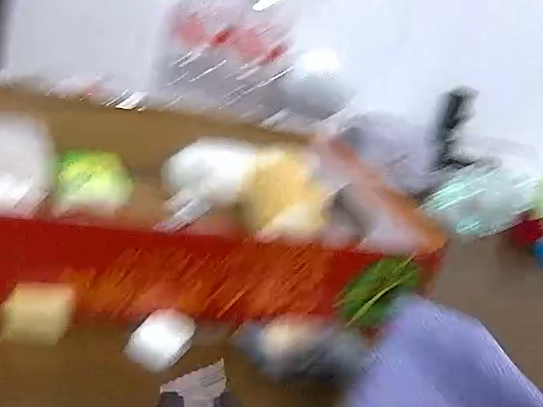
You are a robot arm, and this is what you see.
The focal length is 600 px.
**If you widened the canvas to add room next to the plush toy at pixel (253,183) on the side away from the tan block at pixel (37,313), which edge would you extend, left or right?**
right

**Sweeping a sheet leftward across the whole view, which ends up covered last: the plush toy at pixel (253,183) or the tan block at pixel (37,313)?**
the tan block

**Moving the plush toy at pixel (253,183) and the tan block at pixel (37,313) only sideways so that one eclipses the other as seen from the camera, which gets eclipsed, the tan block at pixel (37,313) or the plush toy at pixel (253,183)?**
the plush toy

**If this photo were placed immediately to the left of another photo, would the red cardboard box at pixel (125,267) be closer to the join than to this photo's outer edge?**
no

